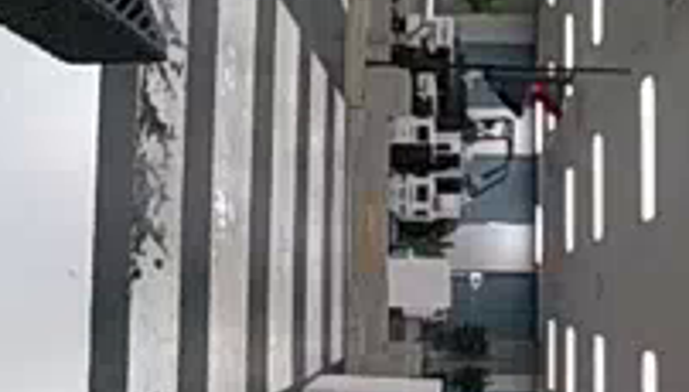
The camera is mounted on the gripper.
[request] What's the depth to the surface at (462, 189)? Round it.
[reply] 1023 cm
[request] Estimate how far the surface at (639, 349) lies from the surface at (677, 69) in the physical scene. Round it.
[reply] 251 cm
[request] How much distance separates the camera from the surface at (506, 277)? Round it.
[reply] 1340 cm
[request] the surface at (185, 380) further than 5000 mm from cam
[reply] no
